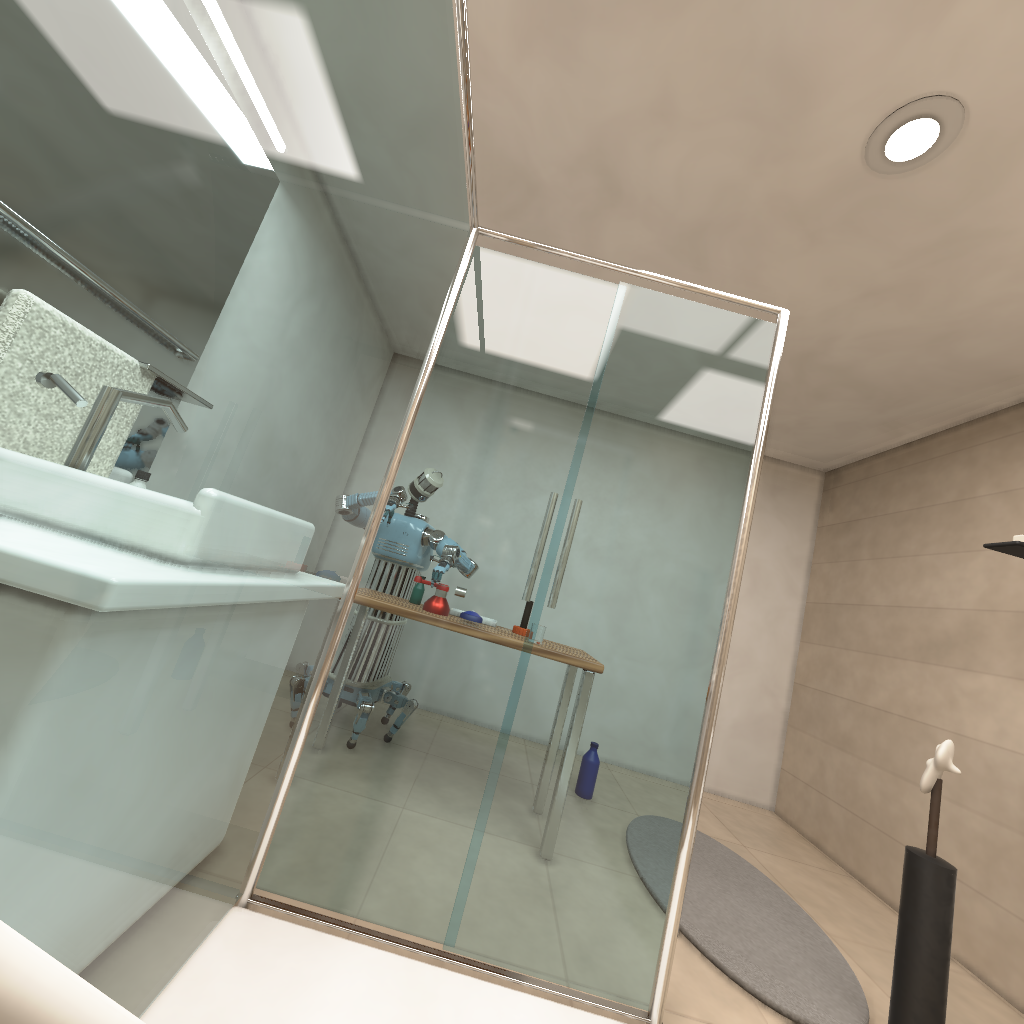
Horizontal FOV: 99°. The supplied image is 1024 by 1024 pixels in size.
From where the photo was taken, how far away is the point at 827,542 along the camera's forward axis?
323.3 centimetres

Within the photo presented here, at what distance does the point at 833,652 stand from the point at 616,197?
304.8 centimetres

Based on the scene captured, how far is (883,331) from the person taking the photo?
1.988 meters

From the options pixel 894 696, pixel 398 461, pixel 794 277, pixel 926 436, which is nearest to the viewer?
pixel 398 461

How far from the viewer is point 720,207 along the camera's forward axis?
64.66 inches

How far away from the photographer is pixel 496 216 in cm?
196.4

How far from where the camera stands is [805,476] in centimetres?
348.2

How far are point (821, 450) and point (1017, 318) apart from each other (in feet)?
4.839

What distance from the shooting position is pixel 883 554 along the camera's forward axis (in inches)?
107.20

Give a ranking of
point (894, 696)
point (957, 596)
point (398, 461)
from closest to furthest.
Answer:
point (398, 461) → point (957, 596) → point (894, 696)

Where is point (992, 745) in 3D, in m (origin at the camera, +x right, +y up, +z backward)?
(2.124, -1.032, -1.900)

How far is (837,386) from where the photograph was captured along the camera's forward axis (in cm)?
244.0

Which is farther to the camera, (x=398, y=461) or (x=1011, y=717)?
(x=1011, y=717)

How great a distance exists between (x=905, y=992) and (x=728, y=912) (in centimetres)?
58.0

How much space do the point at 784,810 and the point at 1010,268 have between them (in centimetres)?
322.5

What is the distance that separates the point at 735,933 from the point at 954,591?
1.987m

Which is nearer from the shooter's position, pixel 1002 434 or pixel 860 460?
pixel 1002 434

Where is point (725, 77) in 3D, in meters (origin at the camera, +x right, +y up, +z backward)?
(0.630, 1.282, -1.268)

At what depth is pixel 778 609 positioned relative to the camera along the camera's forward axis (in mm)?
3285

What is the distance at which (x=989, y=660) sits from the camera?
6.562 ft

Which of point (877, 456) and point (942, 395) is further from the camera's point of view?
point (877, 456)

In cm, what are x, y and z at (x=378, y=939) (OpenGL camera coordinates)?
(-33.6, -107.4, -108.0)

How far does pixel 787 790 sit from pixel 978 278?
3098 mm
